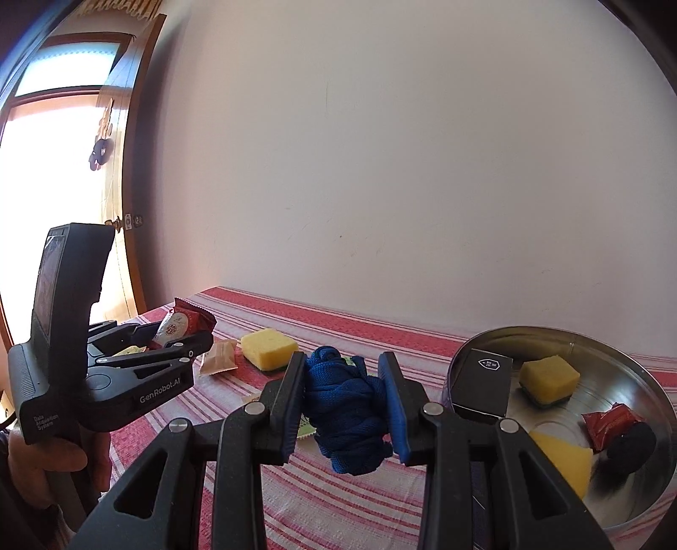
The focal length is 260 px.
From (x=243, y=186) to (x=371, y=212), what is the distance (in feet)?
1.005

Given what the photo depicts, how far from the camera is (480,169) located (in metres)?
0.314

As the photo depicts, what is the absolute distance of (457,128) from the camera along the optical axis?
30.8 cm

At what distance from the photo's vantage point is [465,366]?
201 millimetres

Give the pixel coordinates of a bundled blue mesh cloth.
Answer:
[346, 414]

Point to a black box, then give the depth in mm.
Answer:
(482,382), 175 mm

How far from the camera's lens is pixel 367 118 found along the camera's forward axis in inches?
14.32

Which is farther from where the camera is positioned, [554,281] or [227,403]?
[554,281]

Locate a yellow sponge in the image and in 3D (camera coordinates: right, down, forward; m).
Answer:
(268, 343), at (-0.087, 0.063, 0.302)

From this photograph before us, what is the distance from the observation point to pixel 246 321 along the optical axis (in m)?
0.438

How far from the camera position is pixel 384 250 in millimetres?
424

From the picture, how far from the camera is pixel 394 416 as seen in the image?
0.077 metres

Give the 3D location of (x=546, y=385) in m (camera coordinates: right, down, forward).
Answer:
(0.212, 0.096, 0.192)

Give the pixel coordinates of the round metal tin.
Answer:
(651, 423)

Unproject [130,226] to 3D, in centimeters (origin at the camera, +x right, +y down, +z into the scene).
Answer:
(-72.5, -22.5, 66.1)

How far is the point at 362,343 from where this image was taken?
1.218 feet

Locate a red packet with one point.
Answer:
(608, 425)

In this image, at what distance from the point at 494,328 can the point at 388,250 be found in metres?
0.222

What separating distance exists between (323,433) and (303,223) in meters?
0.438

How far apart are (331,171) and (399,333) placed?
11.79 inches

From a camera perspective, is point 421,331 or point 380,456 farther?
point 421,331

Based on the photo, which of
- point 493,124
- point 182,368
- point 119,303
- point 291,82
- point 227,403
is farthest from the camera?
point 119,303
